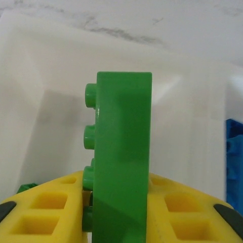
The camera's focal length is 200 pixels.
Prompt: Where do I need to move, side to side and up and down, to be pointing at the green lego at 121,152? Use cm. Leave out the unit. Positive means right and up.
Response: +0.2, +3.0

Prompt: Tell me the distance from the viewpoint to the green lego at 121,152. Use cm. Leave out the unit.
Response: 6.7

